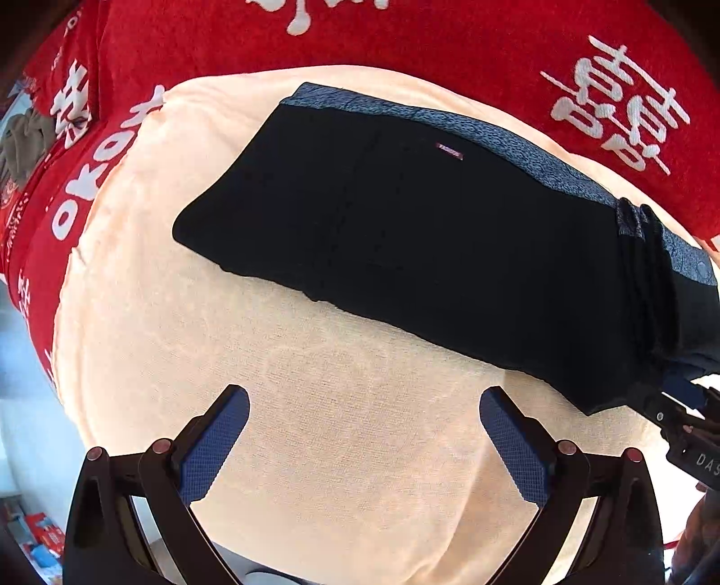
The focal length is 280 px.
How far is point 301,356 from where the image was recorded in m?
0.17

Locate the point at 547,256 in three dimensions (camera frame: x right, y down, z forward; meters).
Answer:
(0.138, -0.037, 0.172)

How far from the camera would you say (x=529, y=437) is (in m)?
0.07

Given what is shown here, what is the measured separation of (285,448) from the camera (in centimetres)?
16.1

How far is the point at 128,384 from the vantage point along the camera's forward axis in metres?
0.18

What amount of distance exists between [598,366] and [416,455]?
0.15m

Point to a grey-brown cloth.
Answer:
(22, 139)

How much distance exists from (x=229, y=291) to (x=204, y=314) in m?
0.03

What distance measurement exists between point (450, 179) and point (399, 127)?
6.2 cm

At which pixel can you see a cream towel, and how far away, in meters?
[341,441], 0.163 meters

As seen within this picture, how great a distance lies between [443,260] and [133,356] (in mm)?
261

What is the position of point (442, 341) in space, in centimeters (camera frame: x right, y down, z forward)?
(5.1, 2.2, 17.2)

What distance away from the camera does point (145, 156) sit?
237mm

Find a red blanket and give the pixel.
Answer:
(405, 40)

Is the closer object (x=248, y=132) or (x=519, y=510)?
(x=519, y=510)

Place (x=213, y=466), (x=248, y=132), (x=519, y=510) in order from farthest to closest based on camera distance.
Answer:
(x=248, y=132) → (x=519, y=510) → (x=213, y=466)

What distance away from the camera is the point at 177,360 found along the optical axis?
0.18 m

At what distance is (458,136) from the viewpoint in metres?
0.19

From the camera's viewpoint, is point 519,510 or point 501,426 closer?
point 501,426

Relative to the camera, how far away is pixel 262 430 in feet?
0.54
